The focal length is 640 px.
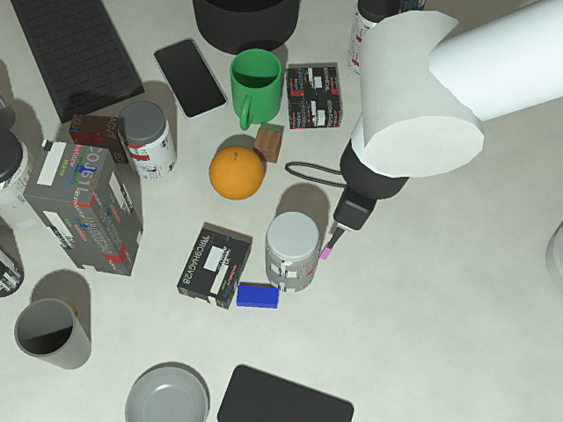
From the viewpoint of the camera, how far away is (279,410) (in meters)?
0.759

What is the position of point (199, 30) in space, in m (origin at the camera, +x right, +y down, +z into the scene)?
(-0.130, -0.286, 1.016)

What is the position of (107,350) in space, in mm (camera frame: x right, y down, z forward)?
(-216, 173, 795)

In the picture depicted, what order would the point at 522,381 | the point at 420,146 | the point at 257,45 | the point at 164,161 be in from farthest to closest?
the point at 257,45 > the point at 164,161 > the point at 522,381 > the point at 420,146

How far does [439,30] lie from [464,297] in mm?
421

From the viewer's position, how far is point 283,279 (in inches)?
30.87

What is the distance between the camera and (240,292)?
0.814 metres

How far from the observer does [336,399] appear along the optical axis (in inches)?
30.15

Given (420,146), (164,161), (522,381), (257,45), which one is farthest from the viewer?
(257,45)

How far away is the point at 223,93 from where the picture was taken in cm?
95.9

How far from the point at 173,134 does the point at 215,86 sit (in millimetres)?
99

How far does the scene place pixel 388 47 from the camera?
0.521 meters

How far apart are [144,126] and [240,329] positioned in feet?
0.937

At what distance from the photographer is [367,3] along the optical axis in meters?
0.877

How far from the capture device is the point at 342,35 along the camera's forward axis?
102.1 cm

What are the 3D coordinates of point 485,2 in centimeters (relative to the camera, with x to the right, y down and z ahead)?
(33.4, -34.3, 105.6)

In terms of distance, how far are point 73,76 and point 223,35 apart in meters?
0.232

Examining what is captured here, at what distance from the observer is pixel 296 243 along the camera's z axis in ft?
2.399

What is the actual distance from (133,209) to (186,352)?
191 millimetres

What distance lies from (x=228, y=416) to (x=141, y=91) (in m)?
0.490

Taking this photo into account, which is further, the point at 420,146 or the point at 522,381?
the point at 522,381
